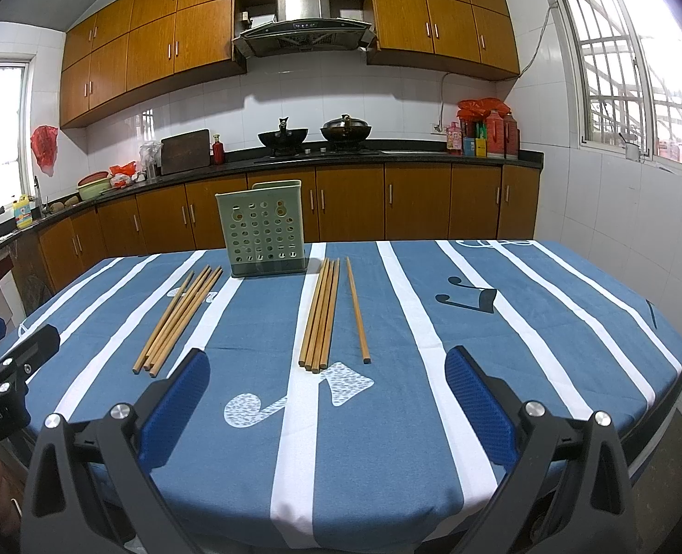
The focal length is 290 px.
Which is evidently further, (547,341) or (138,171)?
(138,171)

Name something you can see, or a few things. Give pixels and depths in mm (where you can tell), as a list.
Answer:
- window [607,63]
- blue-and-white striped table [515,322]: 313 mm
- green perforated utensil holder [265,230]: 433 mm

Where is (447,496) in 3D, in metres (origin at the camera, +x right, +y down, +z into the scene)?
(0.075, 0.151, 0.142)

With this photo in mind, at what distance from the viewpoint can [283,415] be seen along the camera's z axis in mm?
216

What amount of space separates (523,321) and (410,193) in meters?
1.377

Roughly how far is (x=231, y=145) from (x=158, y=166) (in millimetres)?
641

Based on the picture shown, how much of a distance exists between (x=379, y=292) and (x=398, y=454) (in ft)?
0.814

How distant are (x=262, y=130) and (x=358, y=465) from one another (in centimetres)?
212.9

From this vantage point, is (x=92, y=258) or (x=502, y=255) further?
(x=92, y=258)

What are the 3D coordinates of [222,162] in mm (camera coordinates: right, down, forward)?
(-869, -845, 1836)

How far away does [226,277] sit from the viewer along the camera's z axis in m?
0.464

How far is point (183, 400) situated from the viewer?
0.273 feet

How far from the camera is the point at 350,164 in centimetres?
147.1

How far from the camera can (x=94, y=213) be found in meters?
1.352

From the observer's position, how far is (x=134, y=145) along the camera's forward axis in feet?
5.601

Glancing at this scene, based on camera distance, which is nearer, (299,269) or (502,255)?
(299,269)

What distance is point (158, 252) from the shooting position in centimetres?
155.6

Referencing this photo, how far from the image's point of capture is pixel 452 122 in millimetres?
1883
